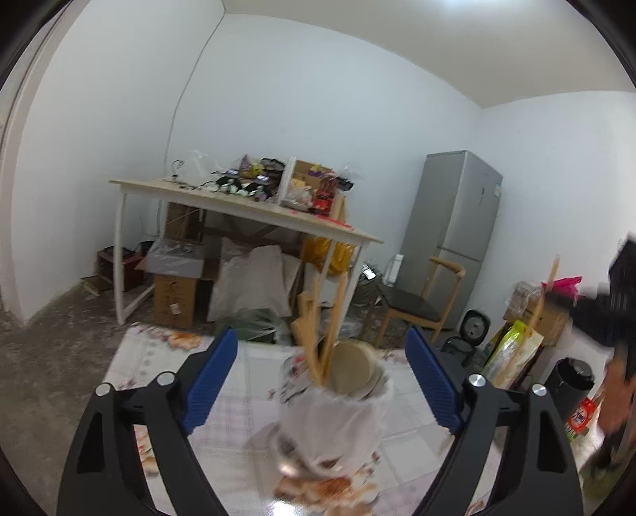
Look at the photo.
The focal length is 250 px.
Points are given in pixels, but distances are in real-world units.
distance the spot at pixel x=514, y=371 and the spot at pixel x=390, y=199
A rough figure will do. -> 1.86 m
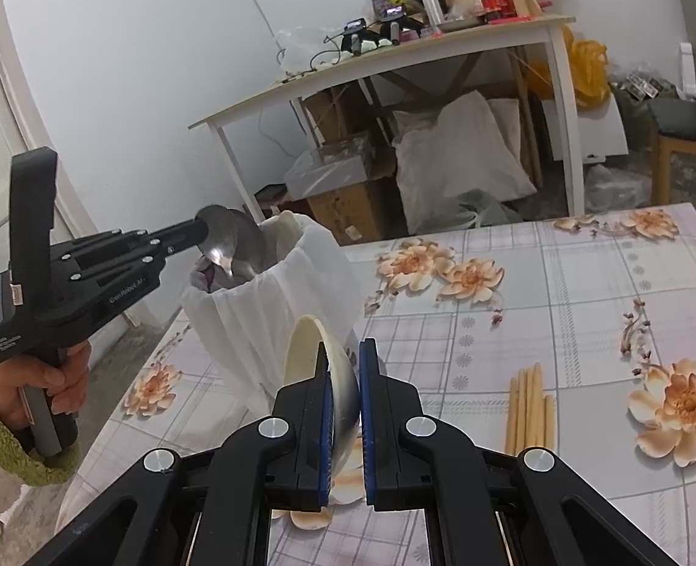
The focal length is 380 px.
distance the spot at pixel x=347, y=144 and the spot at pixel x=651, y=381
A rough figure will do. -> 1.34 m
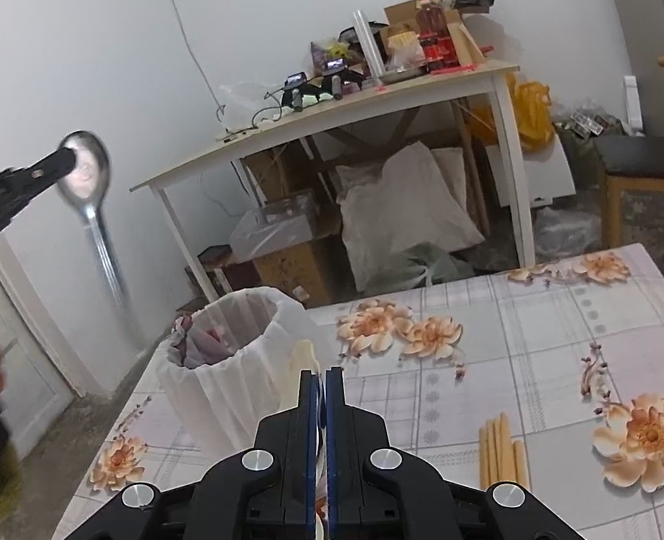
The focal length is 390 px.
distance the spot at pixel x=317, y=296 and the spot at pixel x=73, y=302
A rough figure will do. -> 1.03 m
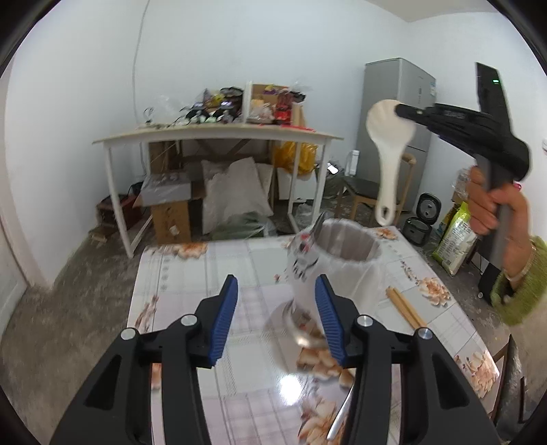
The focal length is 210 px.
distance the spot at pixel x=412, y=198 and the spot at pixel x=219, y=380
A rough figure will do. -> 2.47 m
